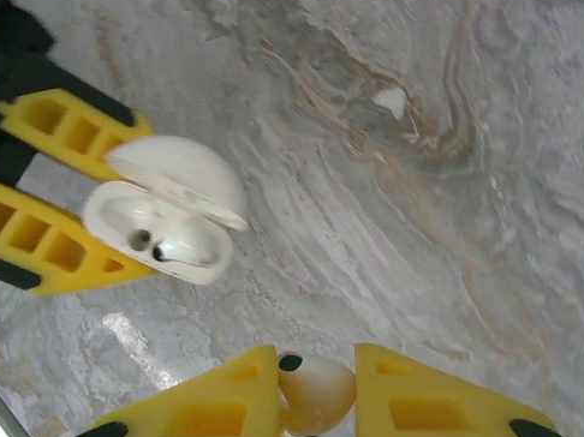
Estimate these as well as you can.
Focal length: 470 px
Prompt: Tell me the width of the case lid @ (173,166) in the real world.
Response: roughly 21 mm

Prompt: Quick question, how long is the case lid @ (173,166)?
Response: roughly 40 mm

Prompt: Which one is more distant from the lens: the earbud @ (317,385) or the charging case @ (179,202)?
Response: the charging case

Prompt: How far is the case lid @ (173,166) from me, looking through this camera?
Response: roughly 137 mm

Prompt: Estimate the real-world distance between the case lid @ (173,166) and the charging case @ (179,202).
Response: roughly 15 mm

